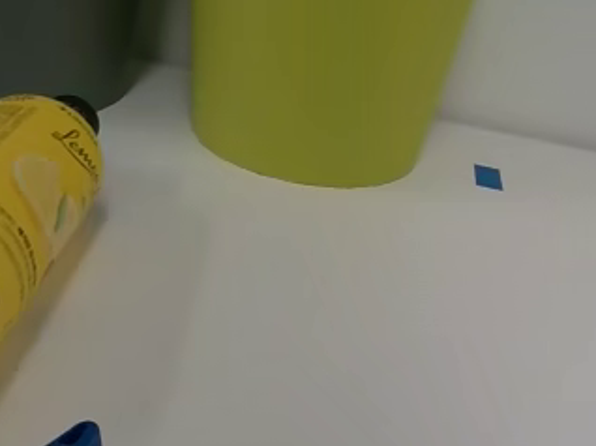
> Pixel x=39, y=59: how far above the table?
~3.9 cm
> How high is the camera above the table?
~19.2 cm
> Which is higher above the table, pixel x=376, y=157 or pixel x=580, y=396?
pixel x=376, y=157
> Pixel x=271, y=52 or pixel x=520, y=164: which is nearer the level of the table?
pixel x=520, y=164
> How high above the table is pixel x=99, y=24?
~5.9 cm
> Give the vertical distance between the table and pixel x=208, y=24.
~7.8 cm
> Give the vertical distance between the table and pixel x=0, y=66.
~3.4 cm
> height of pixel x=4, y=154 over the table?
~6.2 cm
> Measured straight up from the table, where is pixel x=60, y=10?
~6.9 cm
